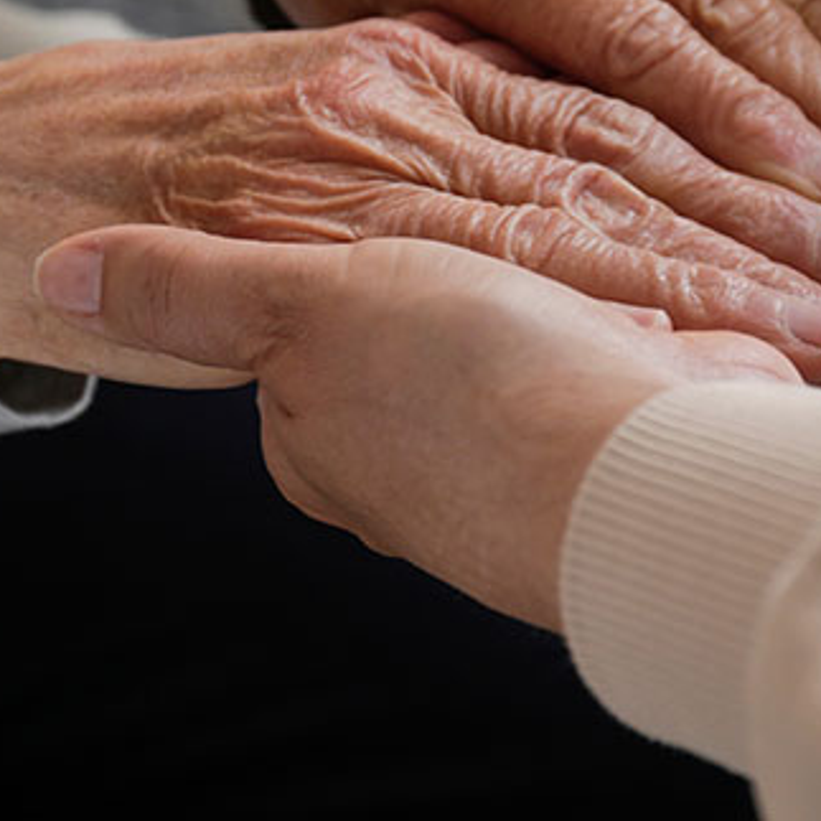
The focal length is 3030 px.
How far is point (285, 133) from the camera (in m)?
0.623
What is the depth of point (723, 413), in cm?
48.7
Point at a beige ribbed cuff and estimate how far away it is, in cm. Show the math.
Position in the image: (700, 547)
Opposite edges: (624, 720), (776, 385)
Apparent size = √((776 − 624)² + (720 − 385)²) = 368 px
Physical size ≈ 5.8 cm
Depth = focal length × physical size ÷ apparent size = 3030 × 5.8 ÷ 368 = 47.8 cm
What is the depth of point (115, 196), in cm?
62.0
